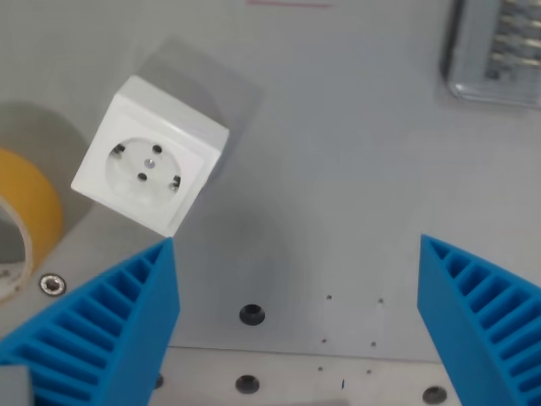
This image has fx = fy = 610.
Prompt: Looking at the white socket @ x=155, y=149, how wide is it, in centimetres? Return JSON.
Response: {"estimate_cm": 6.1}

